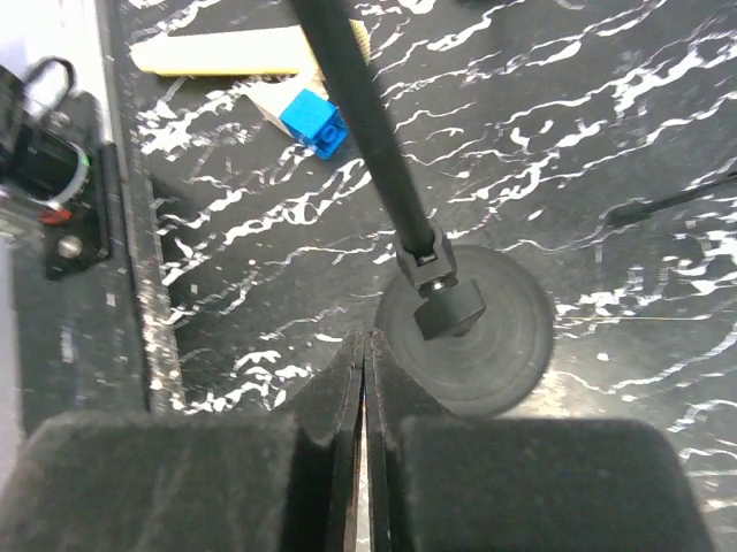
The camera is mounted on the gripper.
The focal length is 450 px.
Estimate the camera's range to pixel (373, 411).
Around 0.082 m.
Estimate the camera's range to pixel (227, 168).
Around 0.393 m.
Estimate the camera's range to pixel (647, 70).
Around 0.317 m.
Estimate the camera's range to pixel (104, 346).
Around 0.379 m.
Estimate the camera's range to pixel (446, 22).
Around 0.374 m.
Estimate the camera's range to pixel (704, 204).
Around 0.284 m.
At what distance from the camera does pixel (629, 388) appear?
The camera is 0.267 m from pixel (629, 388).
